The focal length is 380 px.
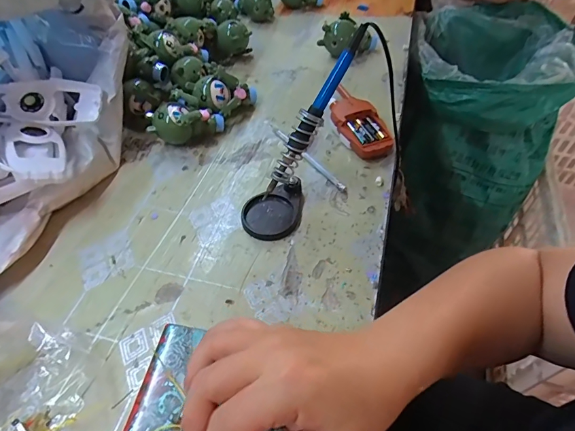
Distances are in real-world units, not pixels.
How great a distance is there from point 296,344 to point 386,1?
899 mm

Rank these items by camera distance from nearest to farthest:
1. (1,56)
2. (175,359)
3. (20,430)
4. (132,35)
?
1. (175,359)
2. (20,430)
3. (1,56)
4. (132,35)

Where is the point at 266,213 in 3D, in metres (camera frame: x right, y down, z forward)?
(-0.026, -0.003, 0.469)

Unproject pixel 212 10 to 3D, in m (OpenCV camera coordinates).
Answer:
(-0.142, -0.388, 0.726)

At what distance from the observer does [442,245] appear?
0.907m

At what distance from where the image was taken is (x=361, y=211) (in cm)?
46.9

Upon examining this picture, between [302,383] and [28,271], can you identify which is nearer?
[302,383]

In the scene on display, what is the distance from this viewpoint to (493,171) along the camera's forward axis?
81.4 cm

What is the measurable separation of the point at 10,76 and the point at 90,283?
0.304 meters

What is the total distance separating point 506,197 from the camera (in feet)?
2.723

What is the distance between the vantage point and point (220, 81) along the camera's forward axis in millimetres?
562

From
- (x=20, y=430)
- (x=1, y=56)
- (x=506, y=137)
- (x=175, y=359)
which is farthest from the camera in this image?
(x=506, y=137)

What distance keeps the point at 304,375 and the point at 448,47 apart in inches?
38.73

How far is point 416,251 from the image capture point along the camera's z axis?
92.4 centimetres

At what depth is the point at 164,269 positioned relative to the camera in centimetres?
42.5

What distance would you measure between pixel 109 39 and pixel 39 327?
349mm

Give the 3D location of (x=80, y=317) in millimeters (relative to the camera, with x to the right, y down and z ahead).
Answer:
(-210, 103, 388)

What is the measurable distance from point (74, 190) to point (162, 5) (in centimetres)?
41.8

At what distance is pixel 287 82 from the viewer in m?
0.659

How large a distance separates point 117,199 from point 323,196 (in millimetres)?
262

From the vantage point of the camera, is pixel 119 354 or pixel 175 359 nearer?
pixel 175 359

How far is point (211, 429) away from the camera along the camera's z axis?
0.595 ft

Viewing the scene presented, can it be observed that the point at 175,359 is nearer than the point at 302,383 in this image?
No
